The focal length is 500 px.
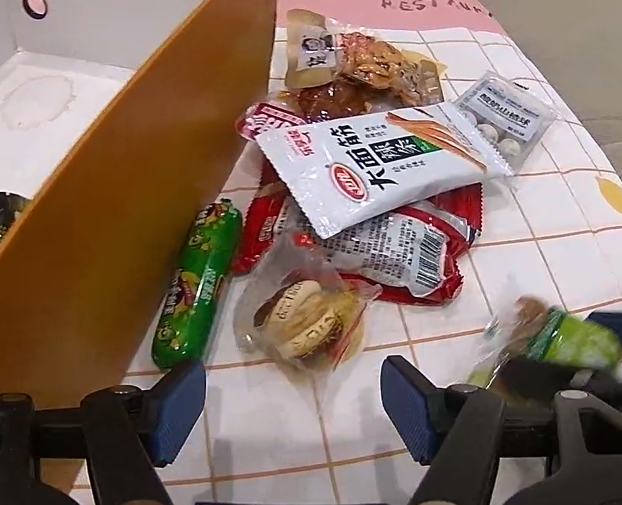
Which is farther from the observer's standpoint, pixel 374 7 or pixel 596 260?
pixel 374 7

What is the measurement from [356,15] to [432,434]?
1.270ft

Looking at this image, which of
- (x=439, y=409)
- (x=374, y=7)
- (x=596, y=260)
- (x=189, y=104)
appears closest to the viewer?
(x=439, y=409)

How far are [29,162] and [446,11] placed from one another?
37.3cm

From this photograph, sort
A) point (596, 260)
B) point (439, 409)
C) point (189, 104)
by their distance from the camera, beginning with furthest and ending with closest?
point (596, 260) > point (189, 104) > point (439, 409)

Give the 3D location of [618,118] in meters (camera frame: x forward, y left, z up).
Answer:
(0.395, -0.288, 0.124)

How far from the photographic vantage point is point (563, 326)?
19.1 cm

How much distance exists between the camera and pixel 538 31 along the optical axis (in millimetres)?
453

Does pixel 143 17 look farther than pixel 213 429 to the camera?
Yes

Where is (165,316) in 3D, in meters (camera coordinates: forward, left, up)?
(0.207, 0.062, -0.027)

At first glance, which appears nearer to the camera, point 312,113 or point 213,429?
point 213,429

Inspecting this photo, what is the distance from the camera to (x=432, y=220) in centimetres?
24.6

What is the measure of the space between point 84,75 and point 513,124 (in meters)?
0.299

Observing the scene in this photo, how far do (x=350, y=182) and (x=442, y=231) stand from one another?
5.6 centimetres

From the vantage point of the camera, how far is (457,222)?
0.254 meters

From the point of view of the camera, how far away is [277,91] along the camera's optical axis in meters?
0.323

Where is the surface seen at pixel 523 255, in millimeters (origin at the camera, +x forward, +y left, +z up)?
(272, -123, -2)

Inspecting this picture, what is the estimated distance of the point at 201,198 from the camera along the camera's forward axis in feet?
0.789

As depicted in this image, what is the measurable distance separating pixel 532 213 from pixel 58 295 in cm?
26.6

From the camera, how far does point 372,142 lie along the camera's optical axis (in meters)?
0.250

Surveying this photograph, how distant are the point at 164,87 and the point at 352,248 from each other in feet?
0.375

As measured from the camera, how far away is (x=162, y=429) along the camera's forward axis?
0.099m

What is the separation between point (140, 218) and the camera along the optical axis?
6.96 inches
